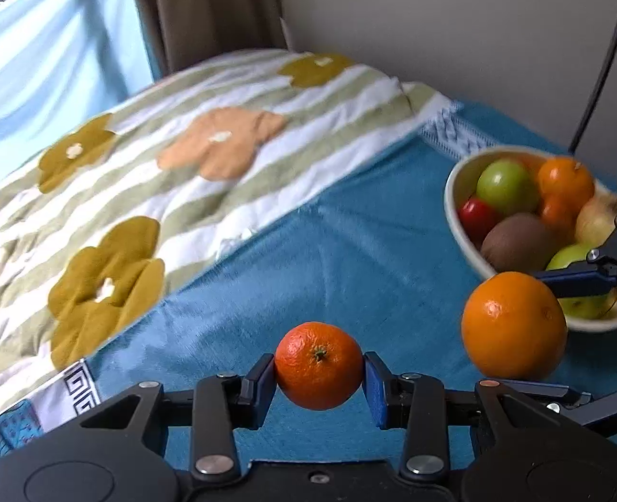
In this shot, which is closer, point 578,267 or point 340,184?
point 578,267

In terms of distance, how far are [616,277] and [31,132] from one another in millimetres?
1537

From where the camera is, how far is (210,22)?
1.11 meters

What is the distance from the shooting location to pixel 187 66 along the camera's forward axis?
1.18 m

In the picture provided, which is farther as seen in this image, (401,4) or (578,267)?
(401,4)

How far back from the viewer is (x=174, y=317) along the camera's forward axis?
0.827ft

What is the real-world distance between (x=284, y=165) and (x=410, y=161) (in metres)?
0.37

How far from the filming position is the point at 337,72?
2.864 ft

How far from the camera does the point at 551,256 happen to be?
217 mm

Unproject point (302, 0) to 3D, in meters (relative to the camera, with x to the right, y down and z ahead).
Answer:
(-0.032, -0.931, 1.085)

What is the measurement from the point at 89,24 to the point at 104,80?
0.825 feet

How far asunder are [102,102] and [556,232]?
4.867 ft

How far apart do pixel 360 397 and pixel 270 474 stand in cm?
15.6

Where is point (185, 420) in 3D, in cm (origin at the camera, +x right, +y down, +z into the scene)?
(-3.8, 5.0, 9.4)

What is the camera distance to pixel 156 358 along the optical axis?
9.12 inches

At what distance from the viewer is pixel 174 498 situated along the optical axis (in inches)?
1.84

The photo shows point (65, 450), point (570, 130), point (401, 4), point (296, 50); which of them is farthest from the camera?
point (296, 50)

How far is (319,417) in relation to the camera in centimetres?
19.7

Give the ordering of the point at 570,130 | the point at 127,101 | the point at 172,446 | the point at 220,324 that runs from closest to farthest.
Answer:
the point at 172,446, the point at 220,324, the point at 570,130, the point at 127,101

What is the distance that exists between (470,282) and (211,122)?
731 millimetres

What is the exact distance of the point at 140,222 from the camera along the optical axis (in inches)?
23.50

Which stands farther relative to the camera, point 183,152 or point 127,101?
point 127,101

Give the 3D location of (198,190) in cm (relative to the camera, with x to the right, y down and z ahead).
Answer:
(-20.6, -11.5, 64.1)
